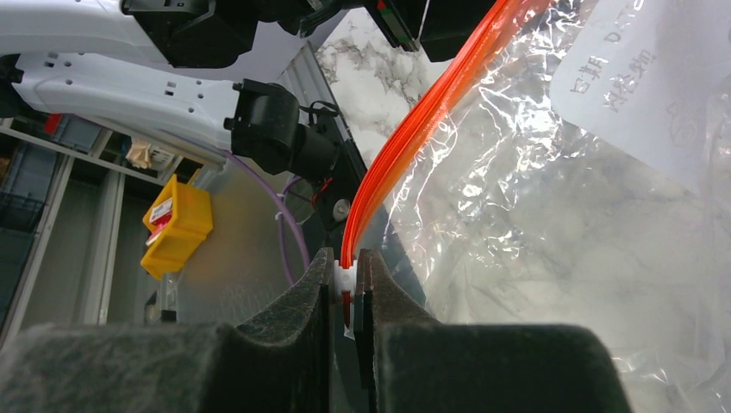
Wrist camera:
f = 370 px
In this photo, of point column 509, row 97 and point column 667, row 369, the one closer to the camera is point column 667, row 369.
In this photo, of point column 239, row 71 and point column 108, row 249, the one closer to the camera is point column 239, row 71.
In this photo, of point column 355, row 45 and point column 204, row 269, the one closer to the camera is point column 355, row 45.
Looking through the camera, point column 653, row 101 is about 10.4 in away.
The estimated distance from point column 355, row 45 to point column 509, row 97 is 11.7 in.
